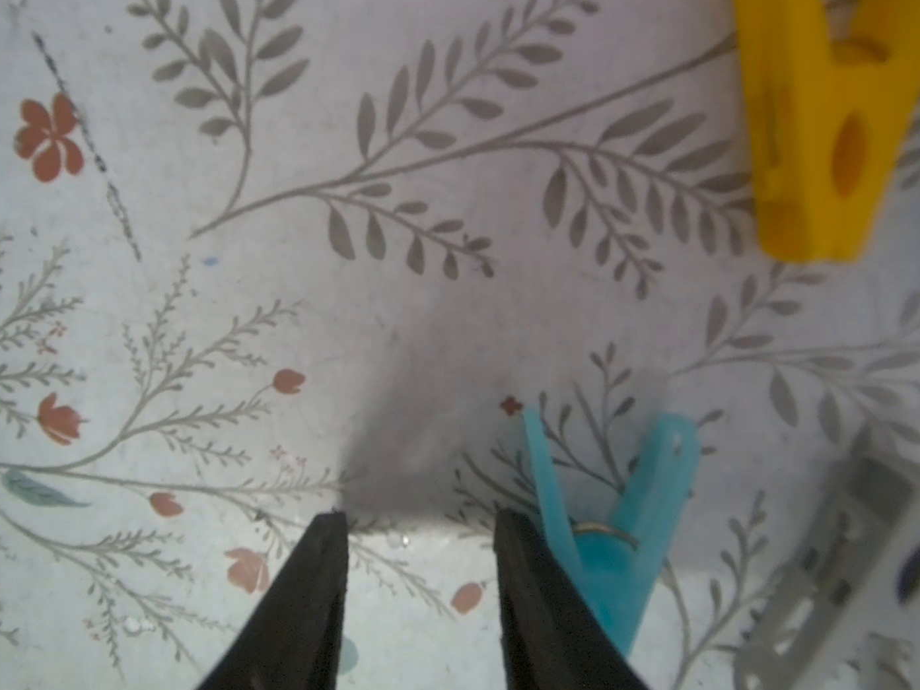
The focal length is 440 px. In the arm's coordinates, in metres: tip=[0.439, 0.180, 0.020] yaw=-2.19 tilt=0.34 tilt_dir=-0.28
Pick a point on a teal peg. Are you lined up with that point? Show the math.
Teal peg: at (605, 554)
Spot straight below the gripper: (423, 527)
Offset right in the image ≈ 0.039 m
Offset up in the image ≈ 0.001 m
Image right, in the arm's axes = (cos(yaw), sin(yaw)) = (cos(-2.19), sin(-2.19)) = (-0.580, -0.814)
Image up, in the arm's axes = (-sin(yaw), cos(yaw)) = (0.814, -0.580)
Move = offset right × image right + offset up × image up = 0.039 × (-0.580, -0.814) + 0.001 × (0.814, -0.580) = (-0.022, -0.032) m
New position = tip + move = (0.439, 0.180) + (-0.022, -0.032) = (0.417, 0.148) m
Length of the move = √((-0.022)² + (-0.032)²) = 0.039 m
Lined up (within 0.02 m)? 0.039 ≥ 0.02, so no
